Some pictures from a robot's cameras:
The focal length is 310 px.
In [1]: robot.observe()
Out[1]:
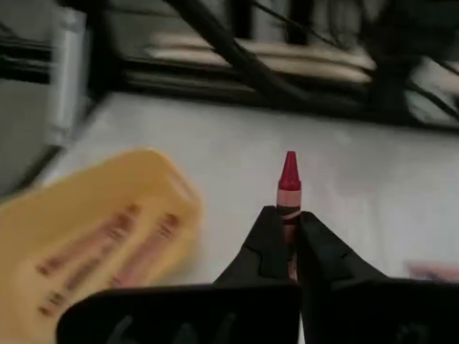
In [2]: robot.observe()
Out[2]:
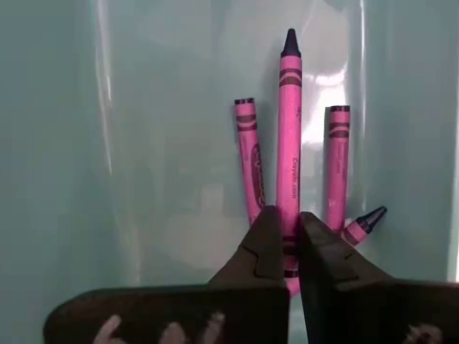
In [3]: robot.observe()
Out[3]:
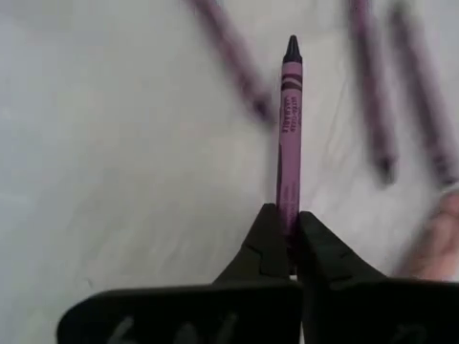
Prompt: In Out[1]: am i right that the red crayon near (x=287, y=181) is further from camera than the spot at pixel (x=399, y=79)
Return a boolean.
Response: False

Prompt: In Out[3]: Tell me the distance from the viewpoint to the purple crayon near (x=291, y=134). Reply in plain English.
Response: Close to 0.106 metres.

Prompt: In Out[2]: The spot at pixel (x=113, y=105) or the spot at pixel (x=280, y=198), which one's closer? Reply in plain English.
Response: That's the spot at pixel (x=280, y=198).

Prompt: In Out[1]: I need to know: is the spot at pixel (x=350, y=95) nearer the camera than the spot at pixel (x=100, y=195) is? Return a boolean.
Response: False

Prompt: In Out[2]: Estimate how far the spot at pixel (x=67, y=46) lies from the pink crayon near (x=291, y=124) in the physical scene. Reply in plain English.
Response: Around 0.100 metres, point to point.

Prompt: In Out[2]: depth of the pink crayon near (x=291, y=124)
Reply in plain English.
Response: Maybe 0.108 metres.

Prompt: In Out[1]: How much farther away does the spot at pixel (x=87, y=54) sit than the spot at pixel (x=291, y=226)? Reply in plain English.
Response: by 0.304 metres

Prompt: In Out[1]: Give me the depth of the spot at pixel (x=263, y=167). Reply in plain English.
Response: Looks like 0.334 metres.

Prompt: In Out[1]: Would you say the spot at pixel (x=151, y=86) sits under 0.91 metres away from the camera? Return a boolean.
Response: True

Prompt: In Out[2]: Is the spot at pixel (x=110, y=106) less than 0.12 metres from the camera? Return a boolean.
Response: False

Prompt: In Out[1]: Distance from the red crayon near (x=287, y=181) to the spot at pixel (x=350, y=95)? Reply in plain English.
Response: Roughly 0.332 metres in a straight line.

